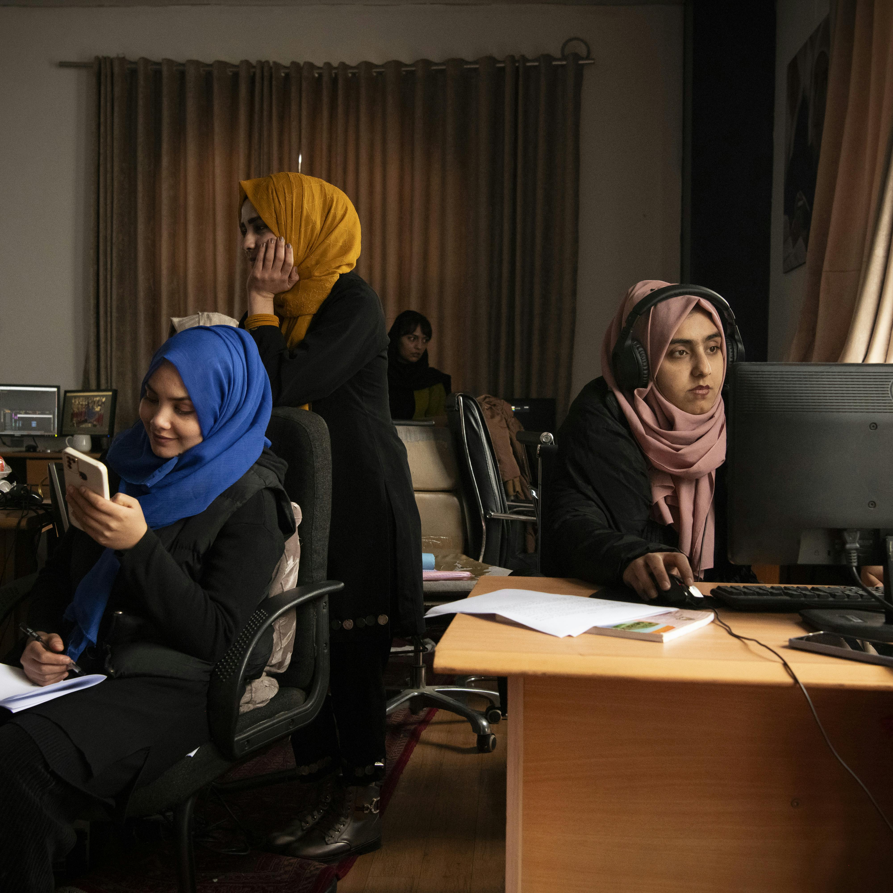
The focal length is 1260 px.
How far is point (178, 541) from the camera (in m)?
1.834
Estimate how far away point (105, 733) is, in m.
1.643
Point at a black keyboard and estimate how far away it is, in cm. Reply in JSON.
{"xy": [794, 597], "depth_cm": 170.9}
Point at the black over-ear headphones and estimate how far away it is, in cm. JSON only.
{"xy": [638, 355], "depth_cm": 202.8}
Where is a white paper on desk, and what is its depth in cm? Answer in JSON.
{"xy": [550, 611], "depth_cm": 161.4}
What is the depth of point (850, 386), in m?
1.615
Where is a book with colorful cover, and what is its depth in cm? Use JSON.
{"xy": [658, 626], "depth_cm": 153.0}
